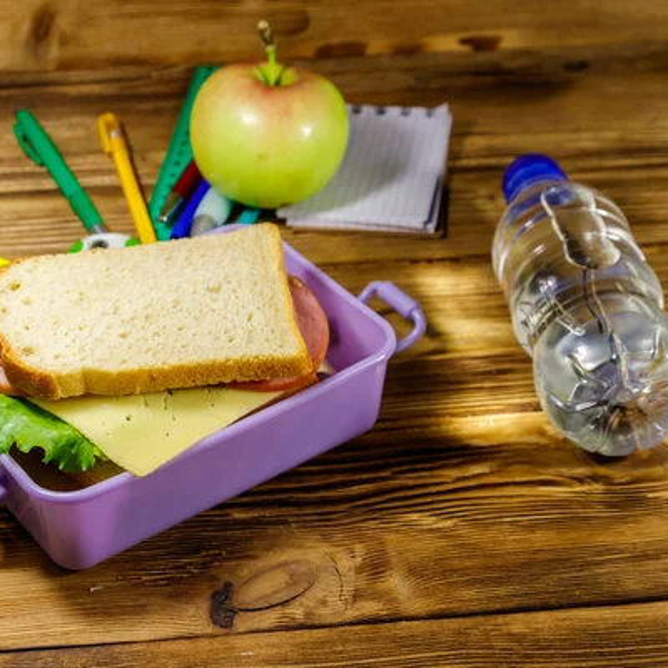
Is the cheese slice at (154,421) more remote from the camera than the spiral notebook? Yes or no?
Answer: No.
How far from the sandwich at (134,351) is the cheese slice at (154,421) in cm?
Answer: Roughly 3.1 cm.
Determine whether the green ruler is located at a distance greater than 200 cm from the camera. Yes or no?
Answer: No.
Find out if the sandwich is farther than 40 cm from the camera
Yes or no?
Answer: Yes.
